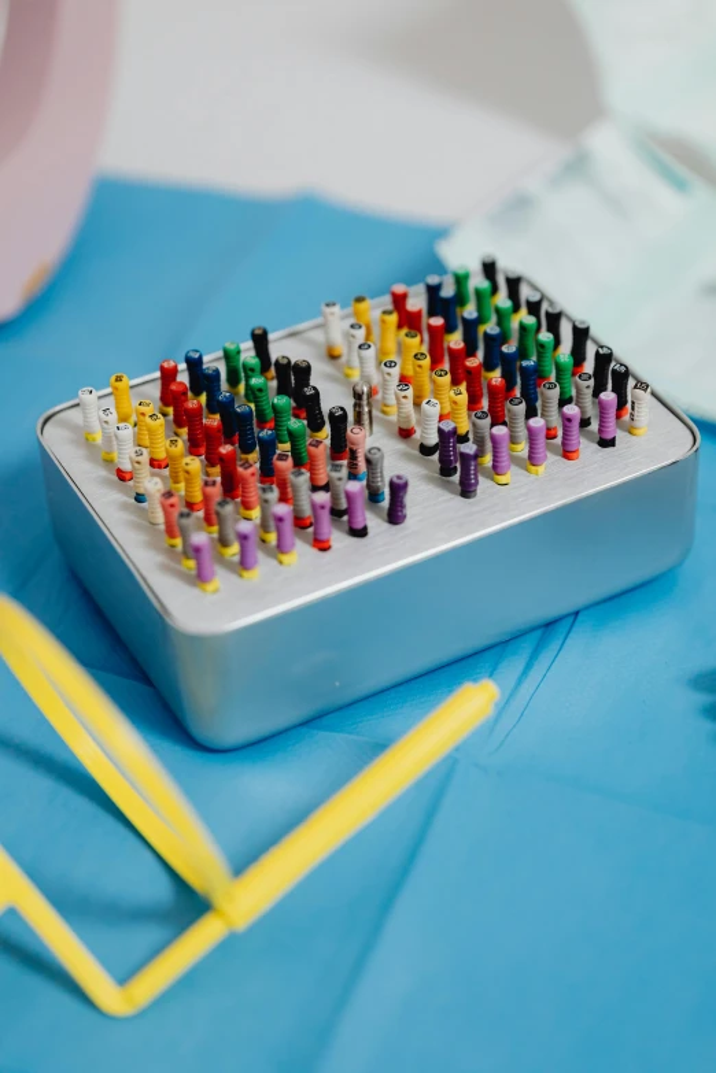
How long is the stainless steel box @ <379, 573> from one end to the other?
about 0.126 m
